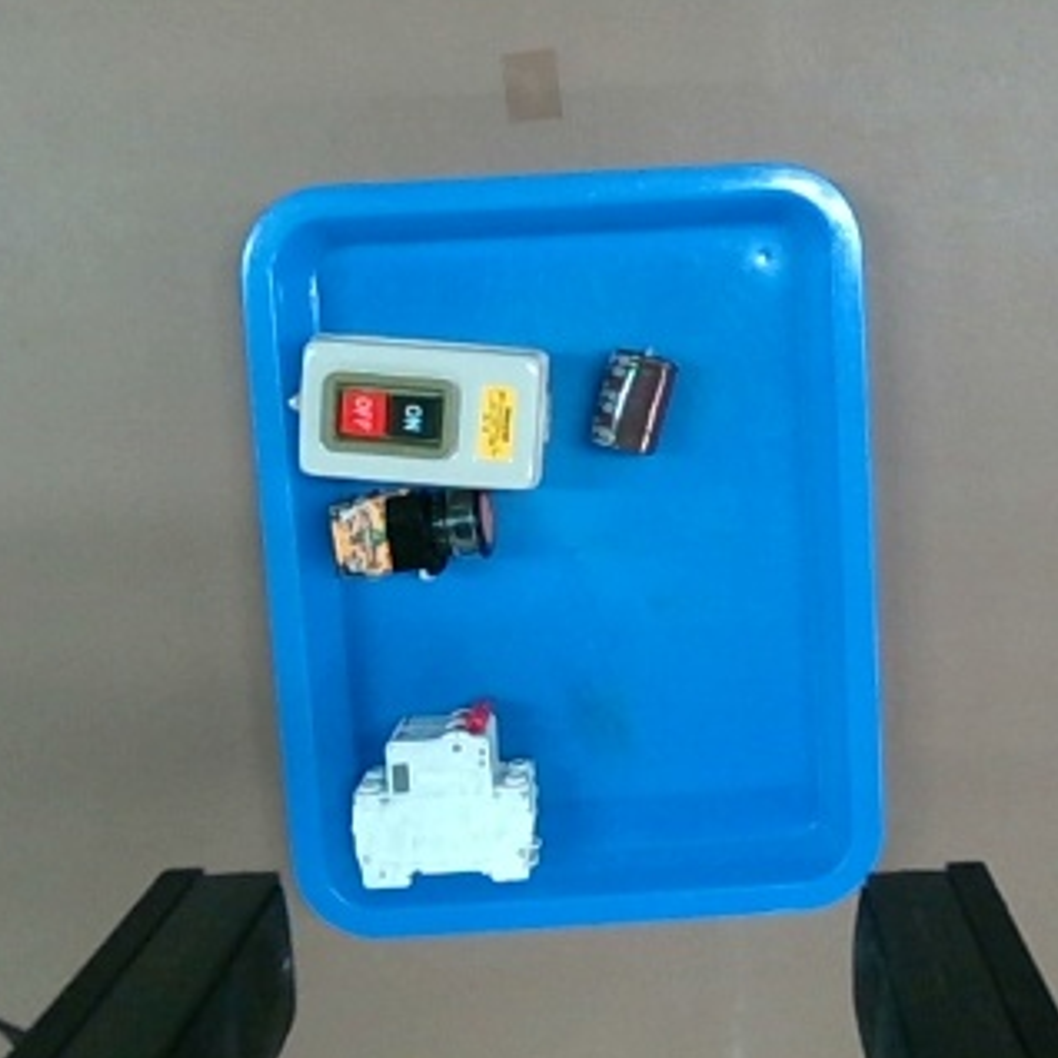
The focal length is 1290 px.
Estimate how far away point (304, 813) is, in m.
0.568
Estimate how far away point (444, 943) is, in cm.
60.7
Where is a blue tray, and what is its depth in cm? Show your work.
Location: (663, 627)
Endpoints: (547, 178), (588, 922)
Apparent span = sqrt((588 - 547)**2 + (922 - 178)**2) = 745 px
Real span ~ 32.8 cm
Distance = focal length * real span / apparent span = 1290 * 32.8 / 745 = 56.8 cm
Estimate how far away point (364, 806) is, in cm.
56.0
